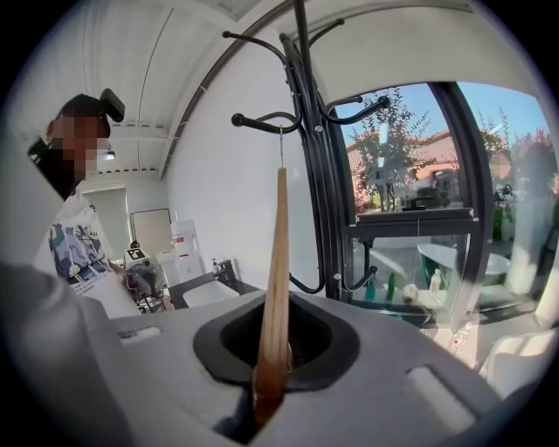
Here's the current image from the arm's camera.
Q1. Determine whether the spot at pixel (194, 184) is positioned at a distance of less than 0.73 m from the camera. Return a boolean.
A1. False

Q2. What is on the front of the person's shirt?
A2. A dark printed graphic on white

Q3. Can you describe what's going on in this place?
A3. This is a bright room with white walls, seen through a fisheye lens, with a black coat stand near large dark-framed windows. A wooden piece with a metal hook is in the foreground, and a person in a dark cap stands on the left. Outside the windows there are trees, a building and a blue sky.

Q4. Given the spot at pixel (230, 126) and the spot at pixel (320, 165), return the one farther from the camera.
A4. The spot at pixel (230, 126)

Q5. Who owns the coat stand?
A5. I can't tell from the photo who owns it.

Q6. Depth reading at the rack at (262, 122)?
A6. Approx. 0.177 m

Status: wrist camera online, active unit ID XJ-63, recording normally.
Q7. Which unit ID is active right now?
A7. XJ-63

